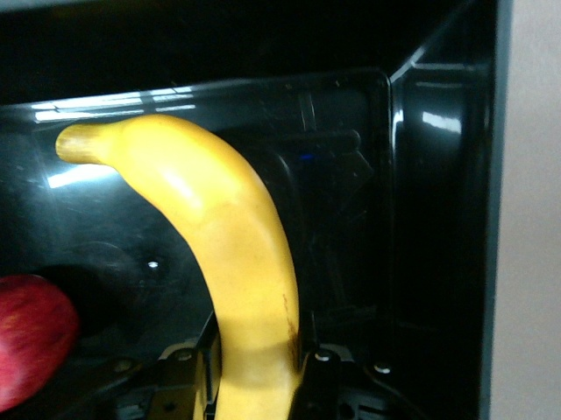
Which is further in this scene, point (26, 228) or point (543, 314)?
point (26, 228)

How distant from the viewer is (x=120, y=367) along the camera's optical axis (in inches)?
4.25

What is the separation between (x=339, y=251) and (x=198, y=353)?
108mm

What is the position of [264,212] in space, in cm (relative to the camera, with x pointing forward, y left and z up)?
(12.6, 0.7, 0.1)

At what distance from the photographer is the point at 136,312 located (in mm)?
225

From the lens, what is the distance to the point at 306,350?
0.415 feet

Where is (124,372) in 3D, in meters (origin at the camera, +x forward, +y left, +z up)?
(0.106, 0.050, -0.050)

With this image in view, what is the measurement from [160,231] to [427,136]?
0.159 meters

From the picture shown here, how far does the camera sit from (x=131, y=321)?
8.91 inches

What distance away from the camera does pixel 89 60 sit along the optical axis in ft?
0.490

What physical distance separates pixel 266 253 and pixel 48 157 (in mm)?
170

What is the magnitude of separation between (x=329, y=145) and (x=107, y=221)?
0.146 m

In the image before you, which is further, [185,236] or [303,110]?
[303,110]

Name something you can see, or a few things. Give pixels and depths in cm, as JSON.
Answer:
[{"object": "banana", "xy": [237, 245], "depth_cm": 12.3}, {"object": "box floor", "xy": [351, 175], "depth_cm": 19.3}, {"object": "apple", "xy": [31, 350], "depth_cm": 18.0}]

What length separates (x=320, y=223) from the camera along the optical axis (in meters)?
0.200

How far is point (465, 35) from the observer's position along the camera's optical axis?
10.7 cm

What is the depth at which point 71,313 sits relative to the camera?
0.706 feet
